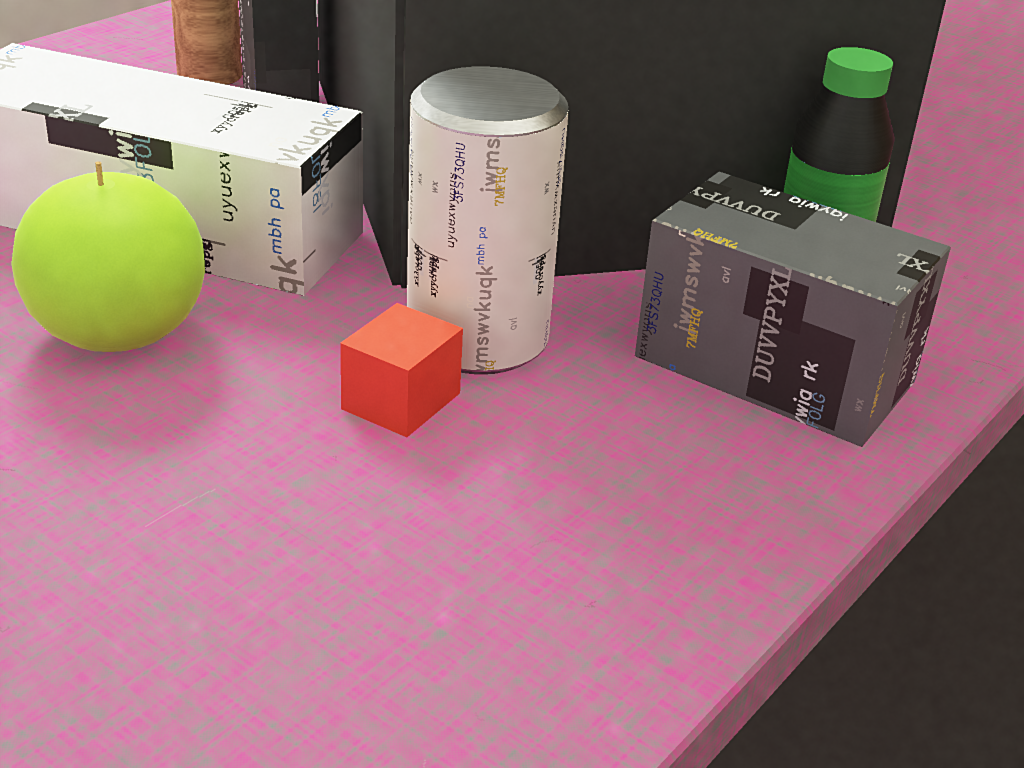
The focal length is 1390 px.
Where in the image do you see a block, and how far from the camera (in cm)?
(401,369), 56.2 cm

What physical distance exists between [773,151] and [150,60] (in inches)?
17.03

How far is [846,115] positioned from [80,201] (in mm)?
345

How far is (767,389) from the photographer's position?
0.606 m

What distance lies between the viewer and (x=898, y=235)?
0.601m

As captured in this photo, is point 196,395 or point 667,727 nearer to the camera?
point 667,727

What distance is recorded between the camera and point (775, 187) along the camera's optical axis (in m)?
0.702

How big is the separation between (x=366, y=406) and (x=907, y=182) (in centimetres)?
39.5

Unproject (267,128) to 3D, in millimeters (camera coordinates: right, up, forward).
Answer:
(-117, 122, 662)

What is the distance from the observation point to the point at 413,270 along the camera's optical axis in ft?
1.995

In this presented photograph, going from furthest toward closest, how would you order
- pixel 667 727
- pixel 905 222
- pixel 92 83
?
pixel 905 222
pixel 92 83
pixel 667 727

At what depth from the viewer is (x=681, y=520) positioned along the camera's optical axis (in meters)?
0.545

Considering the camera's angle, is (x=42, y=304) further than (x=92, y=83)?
No

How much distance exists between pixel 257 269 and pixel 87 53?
324mm

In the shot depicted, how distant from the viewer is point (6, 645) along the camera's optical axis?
1.541 feet

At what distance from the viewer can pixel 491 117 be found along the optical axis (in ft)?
1.824

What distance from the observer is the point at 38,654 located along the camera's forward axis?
0.467 meters

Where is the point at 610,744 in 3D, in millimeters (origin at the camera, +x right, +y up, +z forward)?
(32, -117, 449)
